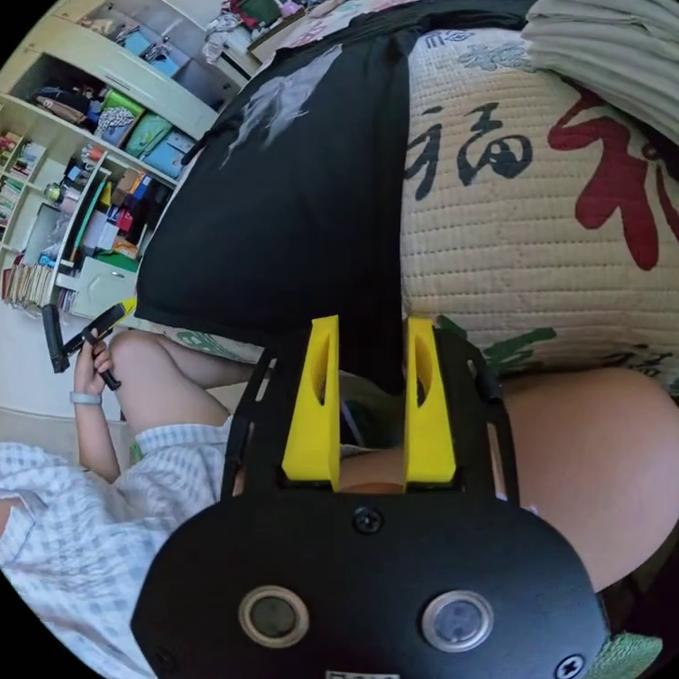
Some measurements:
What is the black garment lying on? A quilted bed cover
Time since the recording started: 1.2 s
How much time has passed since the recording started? 1.2 s have passed since the recording started.
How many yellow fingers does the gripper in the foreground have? Two
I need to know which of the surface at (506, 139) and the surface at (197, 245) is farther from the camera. The surface at (197, 245).
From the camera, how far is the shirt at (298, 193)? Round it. 20 cm.
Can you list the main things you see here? A gripper, a black garment, a patterned quilt, folded fabric, shelves with books, and a seated person
